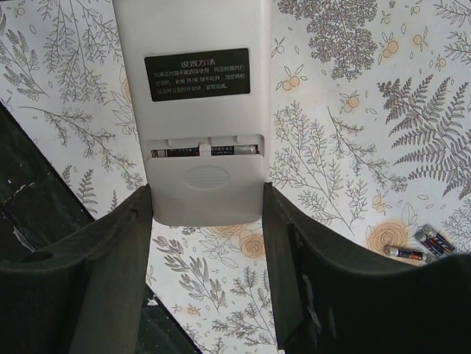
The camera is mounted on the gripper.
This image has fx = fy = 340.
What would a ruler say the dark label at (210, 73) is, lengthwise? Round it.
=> 0.04 m.
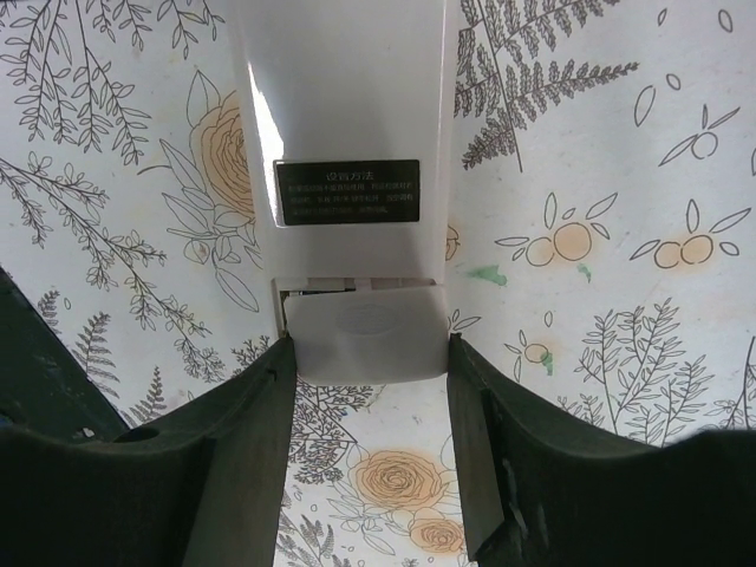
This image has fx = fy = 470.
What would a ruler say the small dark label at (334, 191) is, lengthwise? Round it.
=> 0.03 m.
